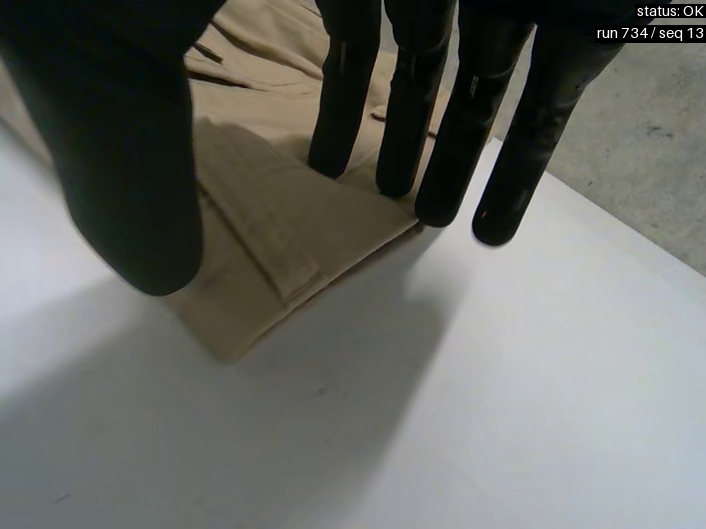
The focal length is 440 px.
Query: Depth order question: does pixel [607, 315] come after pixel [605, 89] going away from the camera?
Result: no
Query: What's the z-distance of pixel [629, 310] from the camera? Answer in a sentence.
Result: Its depth is about 422mm.
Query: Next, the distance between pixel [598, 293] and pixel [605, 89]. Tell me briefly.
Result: Approximately 273mm.
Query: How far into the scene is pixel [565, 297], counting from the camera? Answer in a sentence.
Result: I'd say 391mm.
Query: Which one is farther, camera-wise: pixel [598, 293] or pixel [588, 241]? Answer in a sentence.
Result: Pixel [588, 241] is deeper.
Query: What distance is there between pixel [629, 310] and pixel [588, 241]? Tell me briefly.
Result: Looks like 94mm.
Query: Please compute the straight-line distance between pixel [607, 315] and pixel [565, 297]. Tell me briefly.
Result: Just about 47mm.
